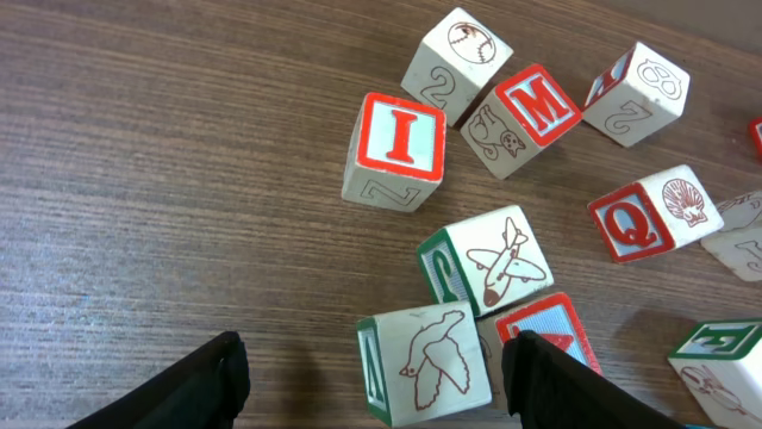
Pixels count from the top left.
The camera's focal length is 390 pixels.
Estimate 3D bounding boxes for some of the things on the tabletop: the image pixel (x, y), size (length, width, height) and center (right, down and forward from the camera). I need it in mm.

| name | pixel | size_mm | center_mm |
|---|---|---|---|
| wooden alphabet block | [395, 154] | [32, 31, 32] | [3, -20, 147] |
| wooden alphabet block | [525, 113] | [31, 30, 33] | [58, -37, 167] |

